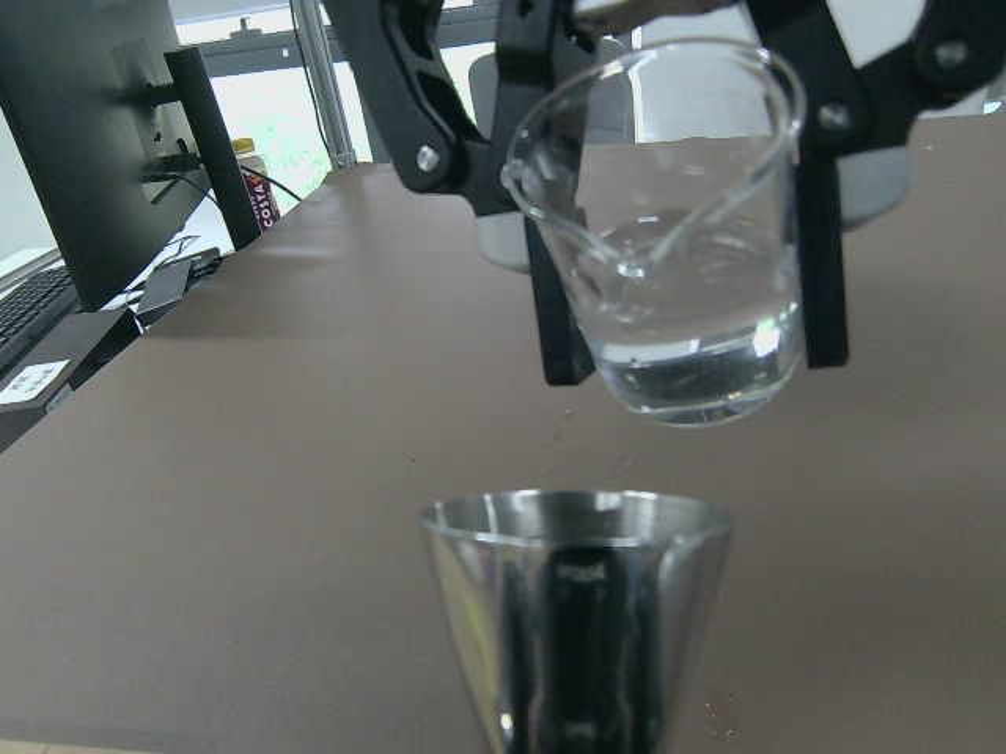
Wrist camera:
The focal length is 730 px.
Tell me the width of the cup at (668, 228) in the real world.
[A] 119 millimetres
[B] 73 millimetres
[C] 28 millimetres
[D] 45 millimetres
D
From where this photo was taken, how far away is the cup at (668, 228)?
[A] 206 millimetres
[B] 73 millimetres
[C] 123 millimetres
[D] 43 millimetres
C
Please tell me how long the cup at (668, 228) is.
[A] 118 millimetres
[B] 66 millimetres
B
